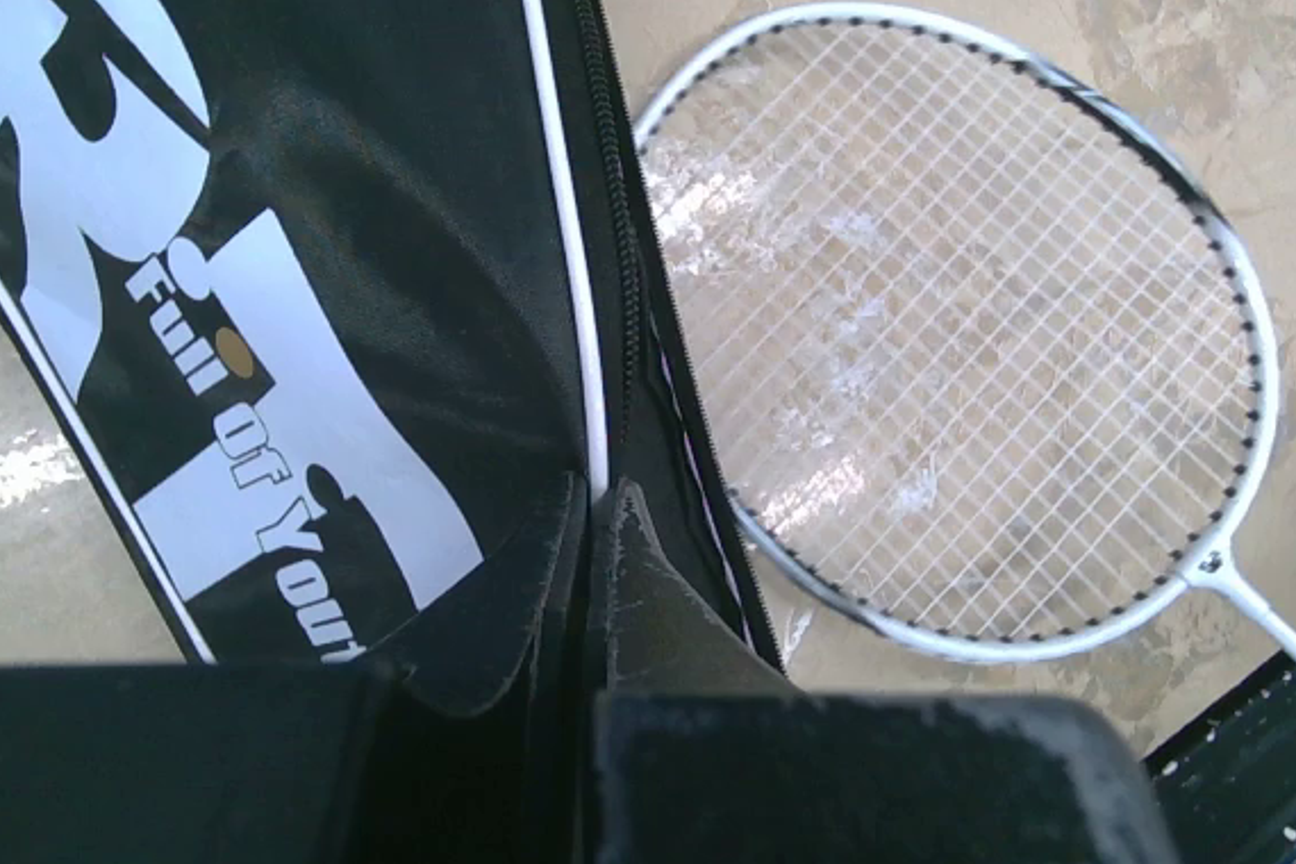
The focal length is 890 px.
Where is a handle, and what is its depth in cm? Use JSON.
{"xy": [1217, 571], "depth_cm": 35.6}
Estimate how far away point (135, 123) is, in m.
0.192
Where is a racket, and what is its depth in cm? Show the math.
Position in the image: (981, 337)
Opposite edges: (902, 9), (1052, 656)
Size in the image = sqrt((1052 - 902)**2 + (656 - 9)**2) = 664 px
True size ~ 25.6 cm
Distance from the camera = focal length * true size / size in the image = 890 * 25.6 / 664 = 34.3 cm
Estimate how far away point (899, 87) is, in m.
0.347
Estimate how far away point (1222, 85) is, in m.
0.397
